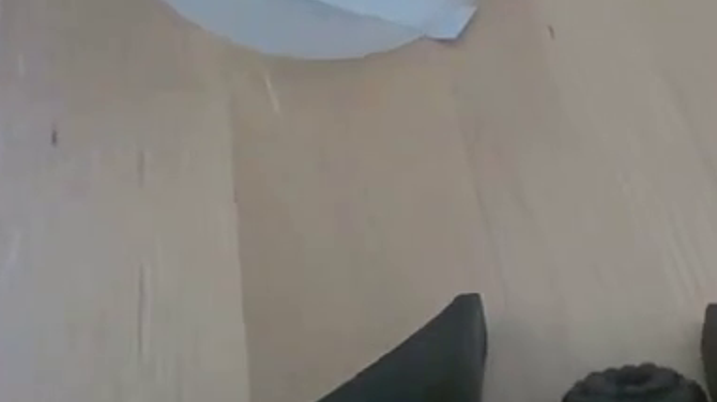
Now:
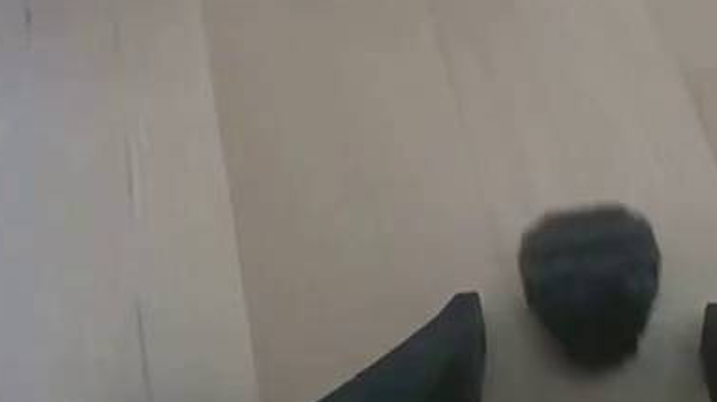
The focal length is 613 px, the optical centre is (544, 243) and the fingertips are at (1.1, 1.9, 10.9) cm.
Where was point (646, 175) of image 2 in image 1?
[683, 299]
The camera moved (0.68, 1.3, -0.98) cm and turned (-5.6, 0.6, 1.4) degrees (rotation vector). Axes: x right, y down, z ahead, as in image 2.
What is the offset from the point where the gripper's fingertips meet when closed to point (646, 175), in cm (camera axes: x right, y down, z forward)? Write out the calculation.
Same point in image 1: (683, 299)
Lens distortion: small
With the camera's turn undone = (683, 299) rotated by (5.6, -0.6, -1.4) degrees = (676, 236)
Parallax in y = 236 − 175 = 61 px
Pixels from centre = 236 − 243 = -7 px
Depth = (focal length × move down − pixels from centre × move ahead) / parallax = (613 × 1.3 − (-7) × (-0.98)) / 61 = (796.9 − 6.86) / 61 = 790.04 / 61 = 13.0 cm
Right of the camera = (x − centre x) × depth / focal length = (646 − 544) × 13.0 / 613 = 2.2 cm
Down from the camera = (y − centre y) × depth / focal length = (175 − 243) × 13.0 / 613 = -1.4 cm
Offset = (right, down, depth) − fingertips = (2.2, -1.4, 13.0) − (1.1, 1.9, 10.9) = (1.1, -3.3, 2.1) cm
Between the fingers? no
